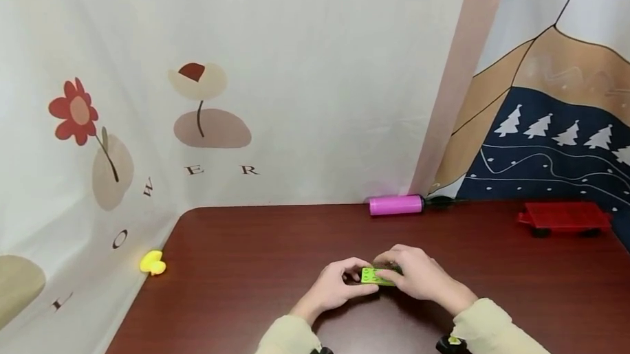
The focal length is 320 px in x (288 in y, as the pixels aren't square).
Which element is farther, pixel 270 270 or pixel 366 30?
pixel 270 270

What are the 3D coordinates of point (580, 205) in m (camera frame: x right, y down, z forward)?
(0.569, 0.067, 0.636)

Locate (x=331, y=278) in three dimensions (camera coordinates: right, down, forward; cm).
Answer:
(2.9, 20.2, 57.8)

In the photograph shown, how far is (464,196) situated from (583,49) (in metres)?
0.395

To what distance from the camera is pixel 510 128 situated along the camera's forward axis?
59.5 centimetres

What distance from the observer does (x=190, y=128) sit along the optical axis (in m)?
0.657

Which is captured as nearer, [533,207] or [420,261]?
[420,261]

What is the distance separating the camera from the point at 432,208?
743mm

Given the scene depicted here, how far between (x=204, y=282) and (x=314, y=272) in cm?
22.4

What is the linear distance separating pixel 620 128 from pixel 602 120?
1.27 inches

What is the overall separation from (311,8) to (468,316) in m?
0.530

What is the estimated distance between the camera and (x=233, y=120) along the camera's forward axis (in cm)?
63.4

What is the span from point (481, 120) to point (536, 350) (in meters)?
0.421

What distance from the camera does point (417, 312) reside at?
0.573 m

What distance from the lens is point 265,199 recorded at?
0.806 metres

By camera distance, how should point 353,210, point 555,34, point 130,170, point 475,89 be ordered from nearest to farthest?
point 555,34 → point 475,89 → point 130,170 → point 353,210

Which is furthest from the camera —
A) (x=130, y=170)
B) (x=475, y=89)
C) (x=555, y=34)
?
(x=130, y=170)

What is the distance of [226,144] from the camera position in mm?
683

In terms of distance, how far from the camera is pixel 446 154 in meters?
0.654

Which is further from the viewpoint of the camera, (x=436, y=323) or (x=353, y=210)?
(x=353, y=210)

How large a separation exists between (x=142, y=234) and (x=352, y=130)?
0.469 meters

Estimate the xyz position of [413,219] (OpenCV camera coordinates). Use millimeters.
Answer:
(231, 111, 737)

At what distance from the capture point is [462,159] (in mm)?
666
